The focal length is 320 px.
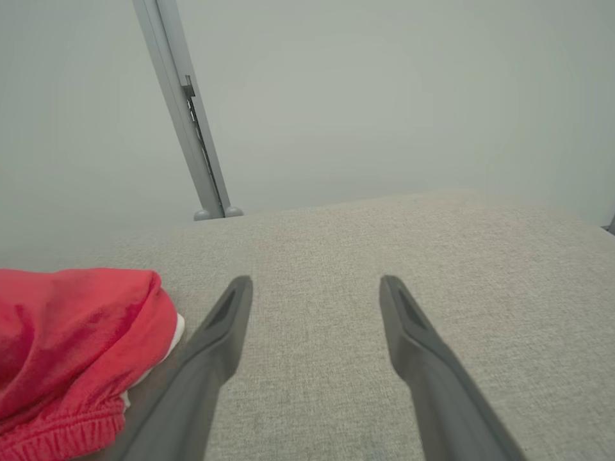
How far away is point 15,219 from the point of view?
706 mm

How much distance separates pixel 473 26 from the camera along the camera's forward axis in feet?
1.90

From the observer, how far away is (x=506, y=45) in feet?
1.95

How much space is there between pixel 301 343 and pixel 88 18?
66.8 cm

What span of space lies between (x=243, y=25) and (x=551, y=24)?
1.819 ft

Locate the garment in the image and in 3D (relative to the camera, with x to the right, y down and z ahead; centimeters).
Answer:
[27,333], at (-13.4, 4.9, 14.4)

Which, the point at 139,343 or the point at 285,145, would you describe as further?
the point at 285,145

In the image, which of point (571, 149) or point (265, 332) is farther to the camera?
point (571, 149)

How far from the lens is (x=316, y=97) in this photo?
62.4 cm

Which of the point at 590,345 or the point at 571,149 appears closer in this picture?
the point at 590,345

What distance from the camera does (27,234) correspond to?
72.6 centimetres

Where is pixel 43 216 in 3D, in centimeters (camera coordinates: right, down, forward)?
(-59.9, -3.1, 70.9)

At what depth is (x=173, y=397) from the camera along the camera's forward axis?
61mm

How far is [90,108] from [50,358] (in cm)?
62.6

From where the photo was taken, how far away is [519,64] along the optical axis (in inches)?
23.97

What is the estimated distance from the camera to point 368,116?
64.5 centimetres

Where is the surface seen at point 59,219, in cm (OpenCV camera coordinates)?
(-56.6, -2.6, 71.4)

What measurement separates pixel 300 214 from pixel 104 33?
50.0cm
